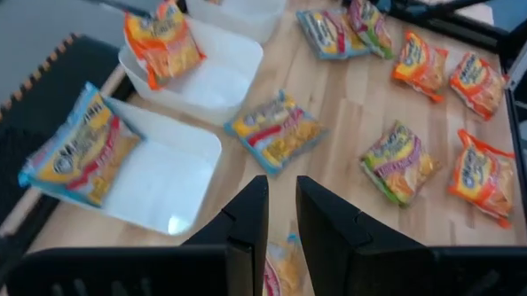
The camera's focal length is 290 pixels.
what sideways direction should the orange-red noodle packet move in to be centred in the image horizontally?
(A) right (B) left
A
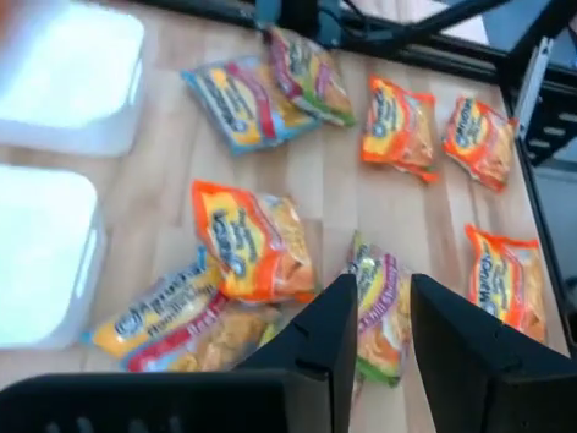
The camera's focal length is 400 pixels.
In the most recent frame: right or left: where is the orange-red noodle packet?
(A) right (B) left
A
